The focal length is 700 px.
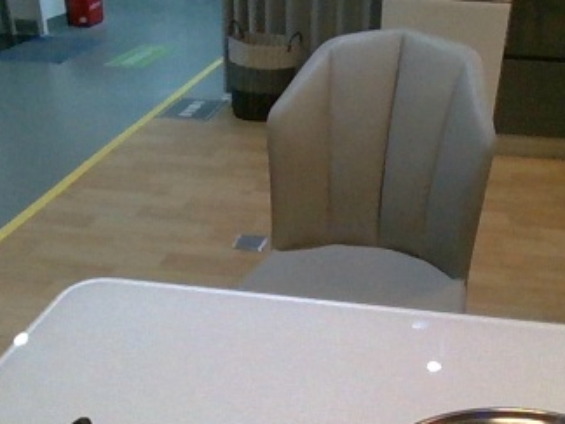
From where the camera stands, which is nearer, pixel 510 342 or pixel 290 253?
pixel 510 342

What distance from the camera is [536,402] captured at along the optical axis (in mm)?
651

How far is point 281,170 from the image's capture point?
1520 millimetres

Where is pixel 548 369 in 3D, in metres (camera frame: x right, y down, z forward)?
(0.279, 0.164, 0.701)

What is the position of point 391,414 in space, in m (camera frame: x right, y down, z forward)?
(0.103, 0.191, 0.637)

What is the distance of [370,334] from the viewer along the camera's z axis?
76.1cm

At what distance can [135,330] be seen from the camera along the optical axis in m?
0.773

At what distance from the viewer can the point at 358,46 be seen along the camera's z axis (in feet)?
4.999

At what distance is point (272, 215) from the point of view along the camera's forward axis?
5.150ft

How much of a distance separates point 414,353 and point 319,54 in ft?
3.053

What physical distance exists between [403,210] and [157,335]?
0.899 metres

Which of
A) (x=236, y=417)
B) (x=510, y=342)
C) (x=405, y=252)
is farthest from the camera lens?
(x=405, y=252)

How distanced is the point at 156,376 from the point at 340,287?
782 millimetres

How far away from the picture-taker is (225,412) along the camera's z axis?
0.643 metres

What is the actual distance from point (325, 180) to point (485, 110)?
383 mm

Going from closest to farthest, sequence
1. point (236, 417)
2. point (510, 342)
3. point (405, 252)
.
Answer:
point (236, 417)
point (510, 342)
point (405, 252)

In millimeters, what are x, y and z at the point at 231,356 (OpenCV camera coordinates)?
(-54, 153, 727)

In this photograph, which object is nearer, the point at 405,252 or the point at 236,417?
the point at 236,417

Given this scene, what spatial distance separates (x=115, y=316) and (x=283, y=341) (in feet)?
0.651

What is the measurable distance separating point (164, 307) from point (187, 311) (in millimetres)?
29

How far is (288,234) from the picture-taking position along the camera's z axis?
1584mm

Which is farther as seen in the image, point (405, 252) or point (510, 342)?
point (405, 252)

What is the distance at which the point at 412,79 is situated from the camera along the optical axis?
4.896ft
